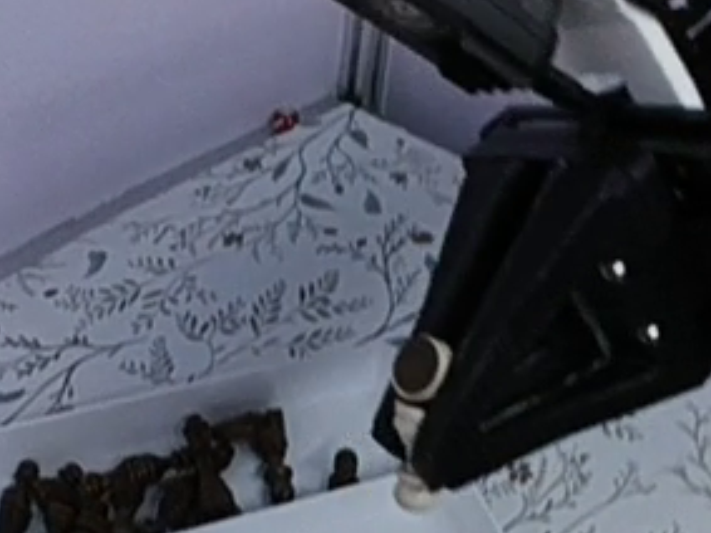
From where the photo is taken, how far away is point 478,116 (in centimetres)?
69.7

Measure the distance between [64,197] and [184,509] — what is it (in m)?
0.285

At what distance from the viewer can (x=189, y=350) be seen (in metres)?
0.483

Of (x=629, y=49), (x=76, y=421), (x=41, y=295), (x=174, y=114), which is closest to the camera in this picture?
(x=629, y=49)

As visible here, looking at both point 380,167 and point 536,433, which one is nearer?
point 536,433

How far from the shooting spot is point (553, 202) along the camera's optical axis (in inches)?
7.86

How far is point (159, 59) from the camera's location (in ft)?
1.952

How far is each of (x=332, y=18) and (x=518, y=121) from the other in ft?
1.686

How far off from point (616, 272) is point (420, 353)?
0.051 metres

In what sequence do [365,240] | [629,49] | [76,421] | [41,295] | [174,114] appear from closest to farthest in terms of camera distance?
[629,49] < [76,421] < [41,295] < [365,240] < [174,114]

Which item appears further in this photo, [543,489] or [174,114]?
[174,114]

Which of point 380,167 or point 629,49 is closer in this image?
point 629,49

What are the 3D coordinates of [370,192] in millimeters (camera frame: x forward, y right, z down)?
(620, 10, -53)

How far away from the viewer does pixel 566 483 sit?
1.398 feet

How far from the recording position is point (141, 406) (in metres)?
0.410

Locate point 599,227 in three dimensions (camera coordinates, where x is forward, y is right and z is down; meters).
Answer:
(0.190, 0.055, -0.009)

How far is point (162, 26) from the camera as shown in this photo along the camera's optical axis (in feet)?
1.911

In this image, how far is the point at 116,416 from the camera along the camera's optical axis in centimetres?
40.7

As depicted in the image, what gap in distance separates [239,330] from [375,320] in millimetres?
81

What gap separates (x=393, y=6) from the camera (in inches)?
7.18

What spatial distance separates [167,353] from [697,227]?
346mm

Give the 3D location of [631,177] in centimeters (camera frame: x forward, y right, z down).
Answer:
(19.0, 6.3, -2.1)

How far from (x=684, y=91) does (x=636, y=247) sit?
0.041 m
